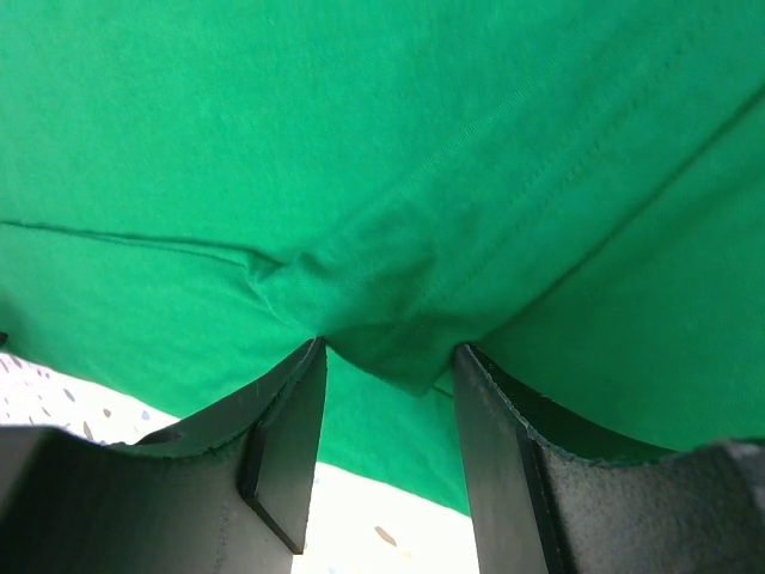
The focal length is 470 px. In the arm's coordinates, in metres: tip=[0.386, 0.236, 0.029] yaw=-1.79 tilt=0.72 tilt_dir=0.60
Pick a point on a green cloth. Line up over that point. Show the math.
Green cloth: at (402, 179)
Spot straight below the gripper: (403, 338)
Error right in the picture ≈ -0.002 m
Error up in the picture ≈ 0.051 m
Picture right, in the arm's axes = (cos(yaw), sin(yaw)) = (cos(-1.79), sin(-1.79)) = (-0.217, -0.976)
Picture up, in the arm's axes = (-sin(yaw), cos(yaw)) = (0.976, -0.217)
Move = error right × picture right + error up × picture up = -0.002 × (-0.217, -0.976) + 0.051 × (0.976, -0.217) = (0.050, -0.009) m
New position = tip + move = (0.386, 0.236) + (0.050, -0.009) = (0.436, 0.227) m
Length of the move = √(0.050² + (-0.009)²) = 0.051 m
Lined up already (within 0.02 m)? 0.051 ≥ 0.02, so no
